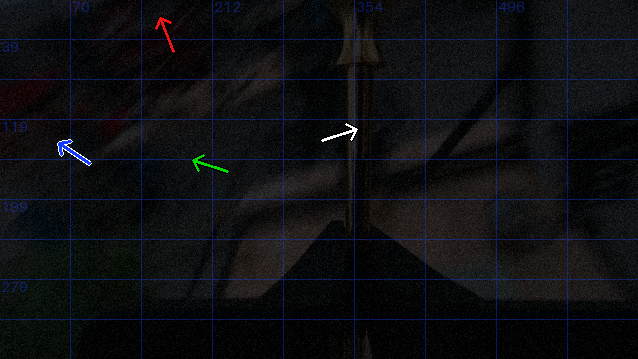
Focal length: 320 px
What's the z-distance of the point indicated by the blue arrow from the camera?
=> 283 cm
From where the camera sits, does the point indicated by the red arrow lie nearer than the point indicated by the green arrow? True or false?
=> True
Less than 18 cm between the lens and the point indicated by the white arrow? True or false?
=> True
